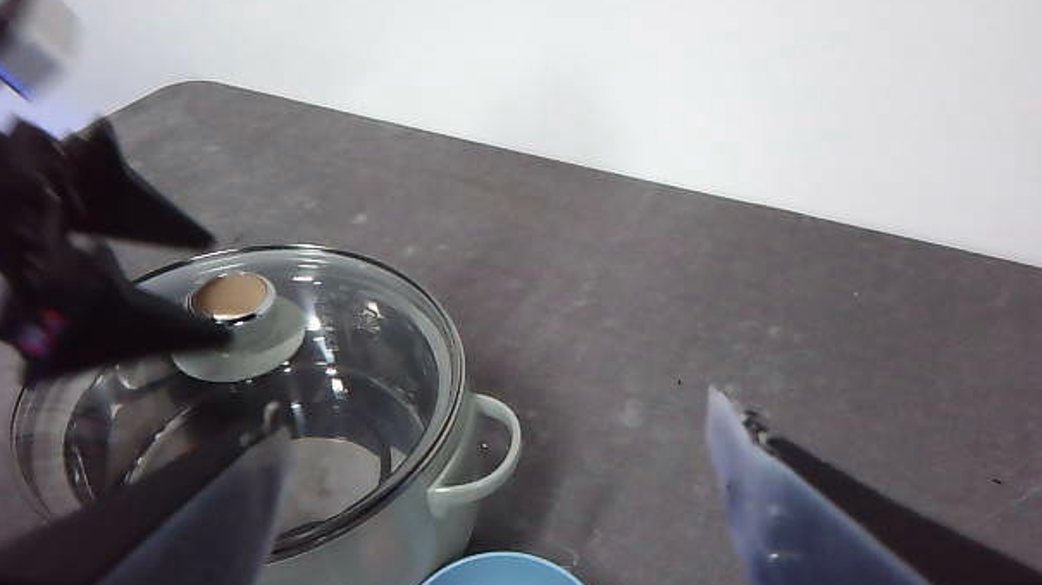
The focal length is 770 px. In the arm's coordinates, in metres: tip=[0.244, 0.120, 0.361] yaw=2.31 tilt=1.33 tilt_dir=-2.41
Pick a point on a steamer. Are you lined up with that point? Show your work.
Steamer: pixel (441, 527)
Spot straight below the gripper: below the image
Error right in the image ≈ -0.024 m
Error up in the image ≈ 0.171 m
Image right, in the arm's axes = (cos(yaw), sin(yaw)) = (cos(2.31), sin(2.31)) = (-0.674, 0.739)
Image up, in the arm's axes = (-sin(yaw), cos(yaw)) = (-0.739, -0.674)
Move = error right × image right + error up × image up = -0.024 × (-0.674, 0.739) + 0.171 × (-0.739, -0.674) = (-0.110, -0.133) m
Goal = tip + move = (0.244, 0.120) + (-0.110, -0.133) = (0.134, -0.013) m
Distance to move = √((-0.110)² + (-0.133)²) = 0.173 m
Lined up (within 0.02 m)? 0.173 ≥ 0.02, so no
